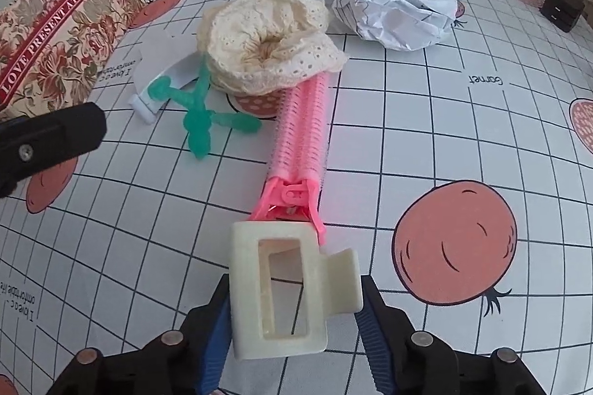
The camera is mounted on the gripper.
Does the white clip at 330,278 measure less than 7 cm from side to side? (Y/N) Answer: Y
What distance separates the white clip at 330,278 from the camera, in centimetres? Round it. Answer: 11 cm
